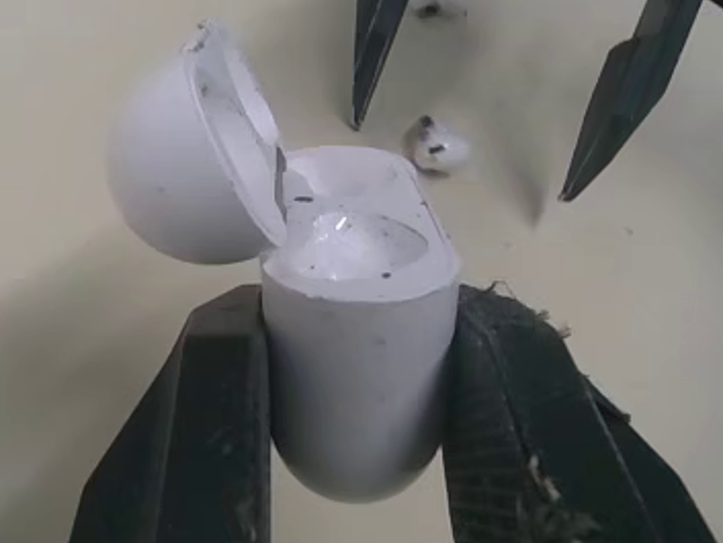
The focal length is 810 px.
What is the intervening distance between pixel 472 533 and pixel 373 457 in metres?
0.01

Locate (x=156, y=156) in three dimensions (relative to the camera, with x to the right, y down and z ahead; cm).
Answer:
(-2.0, -1.1, 7.6)

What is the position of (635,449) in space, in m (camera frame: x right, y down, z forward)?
(0.022, 0.015, 0.069)

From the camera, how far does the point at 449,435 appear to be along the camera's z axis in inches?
3.35

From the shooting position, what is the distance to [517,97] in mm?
313

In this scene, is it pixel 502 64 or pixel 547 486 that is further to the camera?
pixel 502 64

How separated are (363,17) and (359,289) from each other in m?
0.18

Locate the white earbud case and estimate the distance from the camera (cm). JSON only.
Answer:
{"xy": [349, 371], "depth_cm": 7.9}

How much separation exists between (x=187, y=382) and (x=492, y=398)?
27mm

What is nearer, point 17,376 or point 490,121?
point 17,376

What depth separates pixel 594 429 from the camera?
2.75 inches

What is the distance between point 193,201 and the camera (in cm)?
7.8

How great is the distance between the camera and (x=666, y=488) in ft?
0.22

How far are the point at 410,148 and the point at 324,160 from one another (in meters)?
0.16

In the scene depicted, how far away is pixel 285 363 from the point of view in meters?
0.08

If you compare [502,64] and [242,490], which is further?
[502,64]

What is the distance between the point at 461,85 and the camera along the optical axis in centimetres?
30.0

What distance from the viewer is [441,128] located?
265 mm
